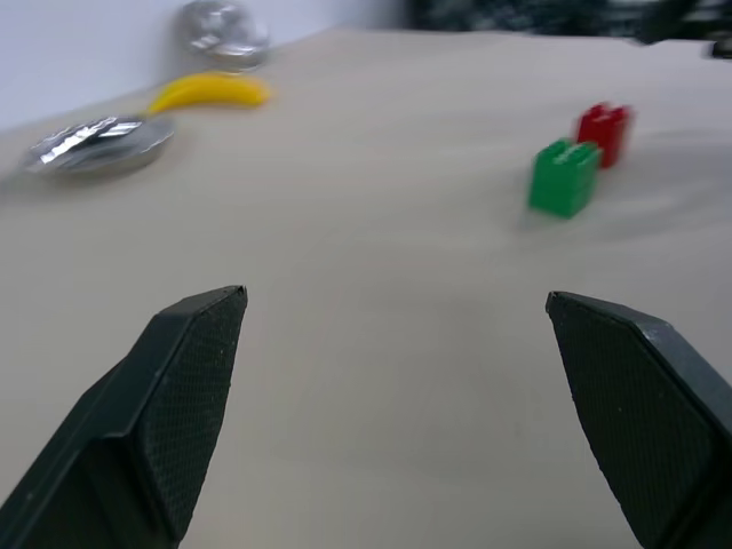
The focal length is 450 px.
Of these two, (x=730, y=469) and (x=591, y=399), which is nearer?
(x=730, y=469)

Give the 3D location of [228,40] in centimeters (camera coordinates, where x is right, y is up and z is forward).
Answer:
(-22.7, 39.0, 73.6)

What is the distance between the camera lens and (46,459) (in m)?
0.055

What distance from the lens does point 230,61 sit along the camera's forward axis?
2.416 ft

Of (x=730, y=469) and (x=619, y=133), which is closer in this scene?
(x=730, y=469)

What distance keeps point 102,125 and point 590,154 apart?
484 millimetres

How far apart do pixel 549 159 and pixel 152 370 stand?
1.000 ft

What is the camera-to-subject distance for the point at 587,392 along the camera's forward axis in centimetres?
8.5

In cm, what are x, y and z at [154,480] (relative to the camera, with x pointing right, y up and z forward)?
(-2.9, -2.8, 6.0)

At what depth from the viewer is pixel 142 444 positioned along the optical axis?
2.28 inches

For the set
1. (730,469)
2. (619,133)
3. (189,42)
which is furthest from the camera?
(189,42)

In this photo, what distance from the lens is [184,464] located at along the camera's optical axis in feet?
0.224

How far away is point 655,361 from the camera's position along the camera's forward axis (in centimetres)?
6.7

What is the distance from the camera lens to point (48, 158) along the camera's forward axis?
0.452 m

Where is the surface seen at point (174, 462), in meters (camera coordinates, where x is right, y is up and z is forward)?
(-0.028, -0.027, 0.065)

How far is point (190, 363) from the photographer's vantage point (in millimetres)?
70

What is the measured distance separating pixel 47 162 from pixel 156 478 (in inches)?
20.03

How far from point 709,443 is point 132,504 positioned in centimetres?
7.7

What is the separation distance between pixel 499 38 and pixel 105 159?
0.732 meters

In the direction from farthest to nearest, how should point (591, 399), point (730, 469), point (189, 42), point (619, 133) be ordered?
1. point (189, 42)
2. point (619, 133)
3. point (591, 399)
4. point (730, 469)

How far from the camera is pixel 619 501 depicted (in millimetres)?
74

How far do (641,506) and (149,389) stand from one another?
0.247 feet
